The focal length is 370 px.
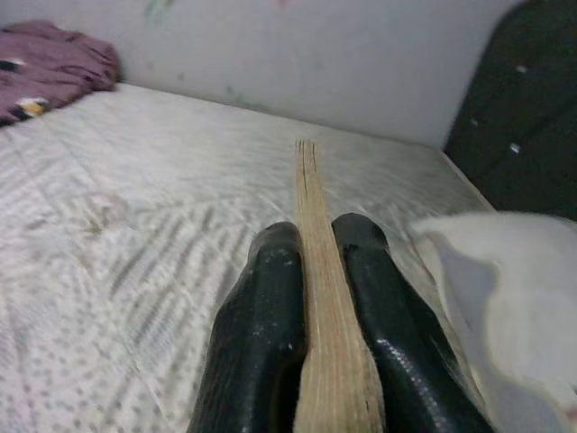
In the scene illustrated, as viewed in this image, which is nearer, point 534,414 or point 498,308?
point 534,414

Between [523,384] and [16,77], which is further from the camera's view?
[16,77]

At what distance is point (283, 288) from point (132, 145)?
0.946 m

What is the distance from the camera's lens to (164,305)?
492 millimetres

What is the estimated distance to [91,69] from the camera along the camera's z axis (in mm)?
1203

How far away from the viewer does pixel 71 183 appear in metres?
0.709

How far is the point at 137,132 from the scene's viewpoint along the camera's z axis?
38.84 inches

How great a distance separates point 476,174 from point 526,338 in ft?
2.674

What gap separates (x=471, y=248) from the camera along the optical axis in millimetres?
567

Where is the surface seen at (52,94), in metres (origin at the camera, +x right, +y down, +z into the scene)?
(-0.676, -0.344, 1.037)

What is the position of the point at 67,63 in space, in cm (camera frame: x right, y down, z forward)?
(-72.1, -49.0, 117.8)

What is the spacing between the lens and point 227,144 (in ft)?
3.360

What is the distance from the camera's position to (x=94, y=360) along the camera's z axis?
406 mm

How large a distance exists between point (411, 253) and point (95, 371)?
56.4cm

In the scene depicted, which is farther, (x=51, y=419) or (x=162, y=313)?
(x=162, y=313)

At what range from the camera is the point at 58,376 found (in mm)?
384

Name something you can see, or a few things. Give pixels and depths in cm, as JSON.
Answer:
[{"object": "book", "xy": [317, 297], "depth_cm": 6.9}]

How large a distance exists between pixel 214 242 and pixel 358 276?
58.0 cm
